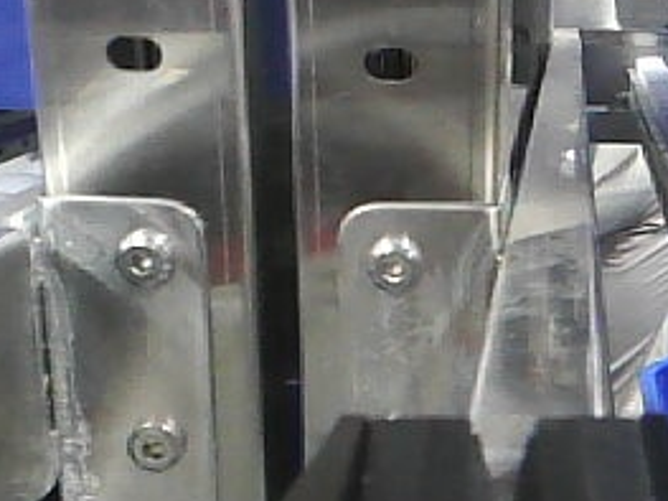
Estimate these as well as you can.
the spot at pixel [339, 357] range from camera (inches): 12.3
the spot at pixel [361, 481] depth (from camera) (inches): 3.9
measured distance the spot at pixel [339, 357] to the spot at pixel [361, 481] (inches): 8.4
the spot at pixel [242, 151] z-depth (inches): 11.3
